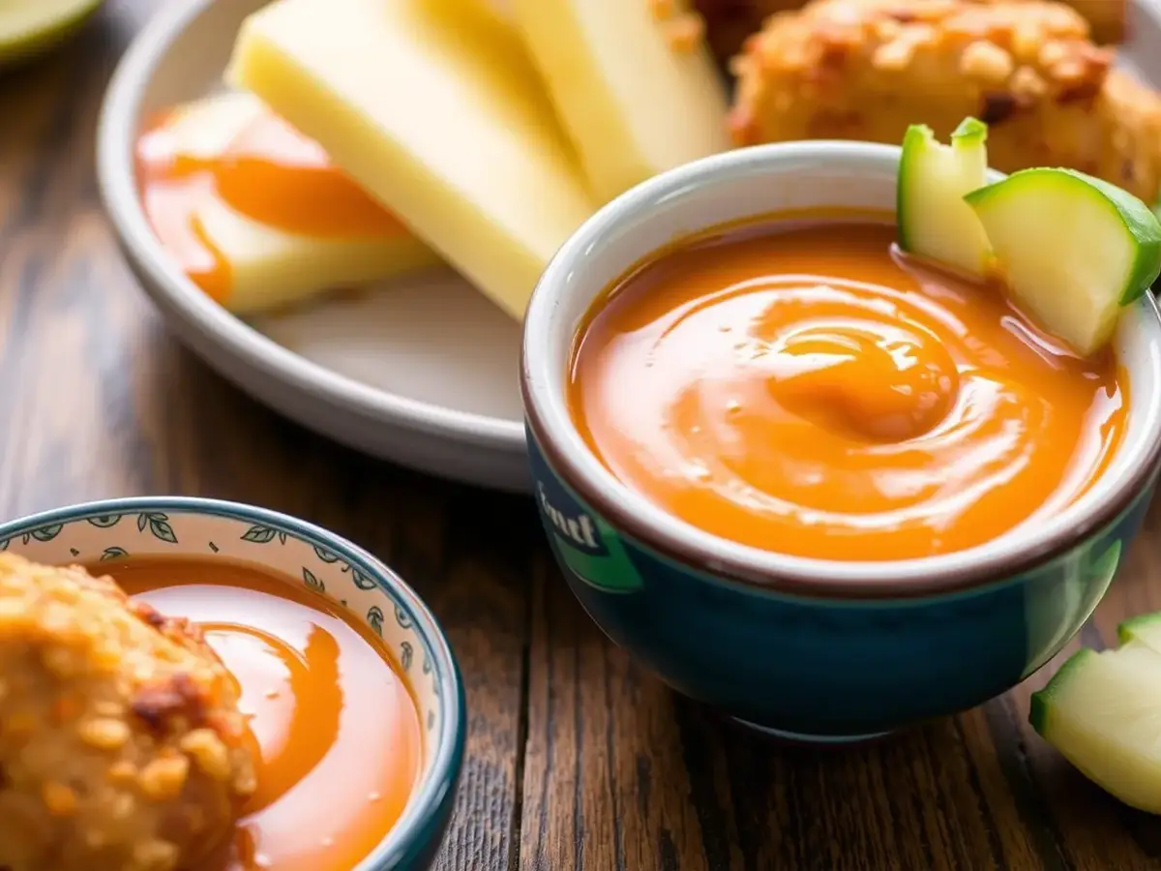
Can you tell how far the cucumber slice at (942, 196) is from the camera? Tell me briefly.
Maybe 32 centimeters.

